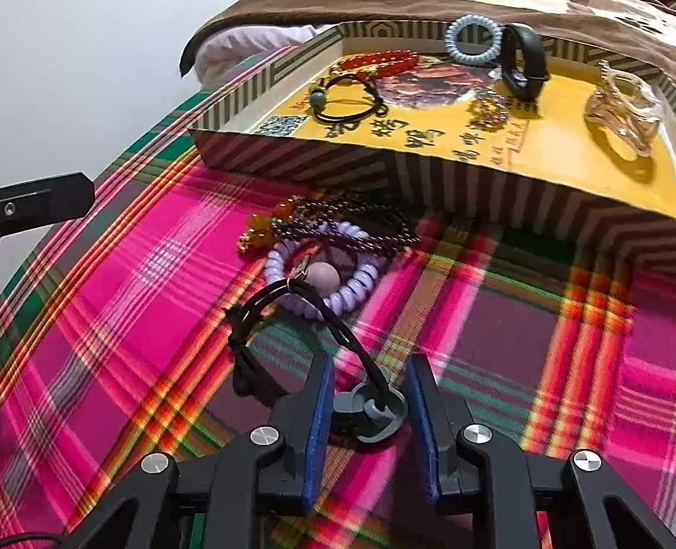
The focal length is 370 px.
Between point (467, 230) and point (417, 340), the greater distance from the camera belongs to point (467, 230).
Between point (92, 141) and point (622, 311), the greater distance from the camera belongs to point (92, 141).
Between point (341, 444) and point (621, 156), the greater distance from the camera belongs to point (621, 156).
A string stretched from point (622, 311) to point (621, 156) would measure 11.8 cm.
The distance from the camera to point (363, 399) comes out to 11.6 cm.
